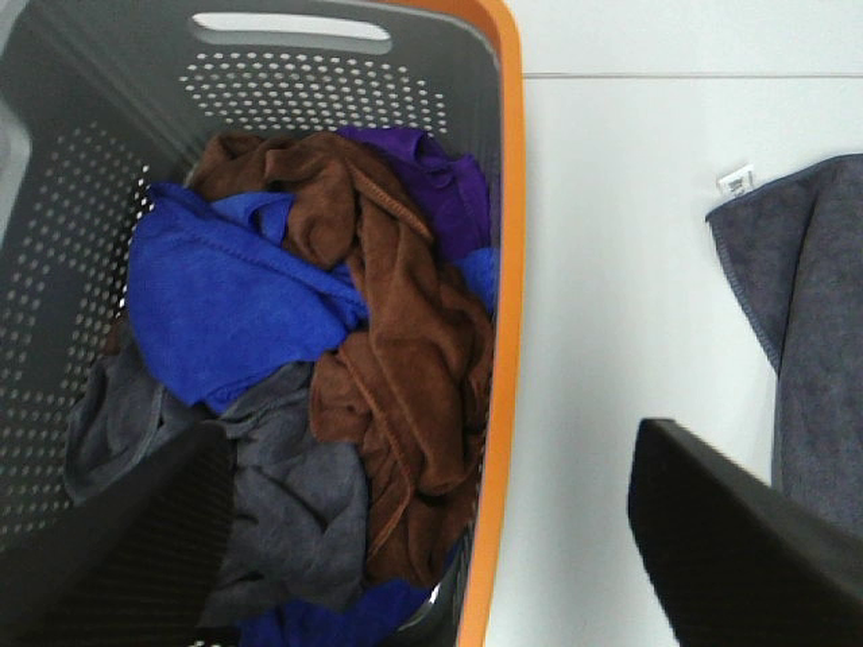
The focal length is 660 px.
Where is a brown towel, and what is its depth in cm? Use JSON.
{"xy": [402, 390], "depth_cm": 37.7}
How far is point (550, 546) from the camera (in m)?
0.426
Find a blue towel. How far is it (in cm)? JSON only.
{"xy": [225, 309], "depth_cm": 40.7}
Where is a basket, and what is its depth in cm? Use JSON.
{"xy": [117, 88], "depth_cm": 40.6}
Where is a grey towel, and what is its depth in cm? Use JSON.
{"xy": [789, 239], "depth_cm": 46.4}
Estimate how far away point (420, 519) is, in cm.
36.6
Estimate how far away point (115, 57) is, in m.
0.391
